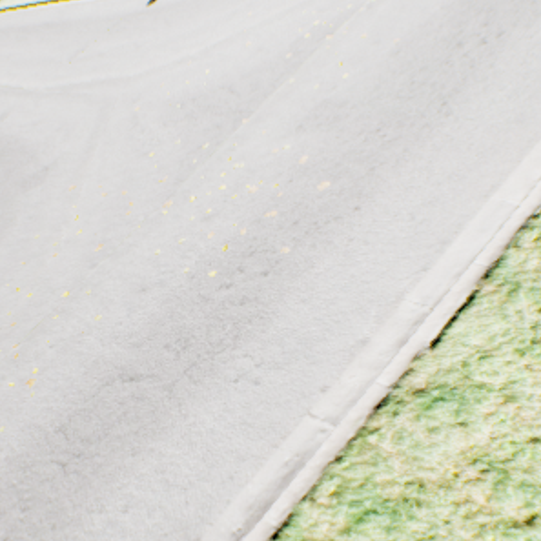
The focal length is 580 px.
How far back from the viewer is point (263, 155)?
25.8ft

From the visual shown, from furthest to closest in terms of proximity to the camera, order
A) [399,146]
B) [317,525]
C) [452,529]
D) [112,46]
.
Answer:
[112,46], [399,146], [317,525], [452,529]

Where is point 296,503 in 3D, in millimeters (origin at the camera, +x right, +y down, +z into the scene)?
(175, 1707, 4144)

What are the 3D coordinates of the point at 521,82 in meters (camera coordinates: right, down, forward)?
(2.60, -1.93, 6.82)

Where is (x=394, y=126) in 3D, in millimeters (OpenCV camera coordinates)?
(1372, -1612, 7169)

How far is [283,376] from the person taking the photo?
17.0 feet

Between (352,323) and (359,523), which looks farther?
(352,323)

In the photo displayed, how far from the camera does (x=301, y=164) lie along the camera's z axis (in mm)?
7370

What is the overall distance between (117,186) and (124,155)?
34.6 inches

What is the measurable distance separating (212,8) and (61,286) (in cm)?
775

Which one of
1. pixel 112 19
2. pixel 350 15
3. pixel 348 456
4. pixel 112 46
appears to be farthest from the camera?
pixel 112 19

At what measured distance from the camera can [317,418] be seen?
474cm

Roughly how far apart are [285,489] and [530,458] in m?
1.70

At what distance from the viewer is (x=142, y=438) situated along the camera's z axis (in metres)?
5.24

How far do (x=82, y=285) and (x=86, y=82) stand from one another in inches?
284

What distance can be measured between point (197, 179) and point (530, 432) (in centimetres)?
548

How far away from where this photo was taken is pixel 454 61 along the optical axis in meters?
7.63

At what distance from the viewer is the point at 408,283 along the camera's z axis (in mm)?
5411

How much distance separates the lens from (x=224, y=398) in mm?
5233

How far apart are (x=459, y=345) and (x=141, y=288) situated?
376cm

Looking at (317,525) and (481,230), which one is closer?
(317,525)

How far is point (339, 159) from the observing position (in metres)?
7.14

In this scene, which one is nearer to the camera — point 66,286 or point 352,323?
point 352,323
